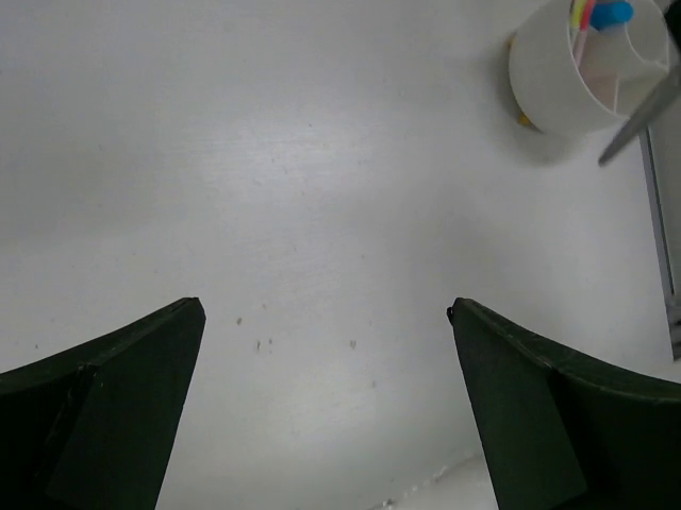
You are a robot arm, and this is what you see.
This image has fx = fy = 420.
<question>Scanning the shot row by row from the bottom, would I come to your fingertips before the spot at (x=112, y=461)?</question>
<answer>No.</answer>
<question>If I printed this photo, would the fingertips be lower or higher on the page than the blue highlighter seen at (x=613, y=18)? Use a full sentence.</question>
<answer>In the photo, the fingertips appear lower than the blue highlighter seen at (x=613, y=18).</answer>
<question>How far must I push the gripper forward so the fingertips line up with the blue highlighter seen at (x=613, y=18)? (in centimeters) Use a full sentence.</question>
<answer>Looking down the gripper's axis, the fingertips are behind the blue highlighter seen at (x=613, y=18) by 32.4 centimeters.</answer>
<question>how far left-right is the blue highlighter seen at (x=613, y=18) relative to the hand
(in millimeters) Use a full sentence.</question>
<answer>In the left-right direction, the blue highlighter seen at (x=613, y=18) is displaced from the claw by 252 millimeters to the right.</answer>
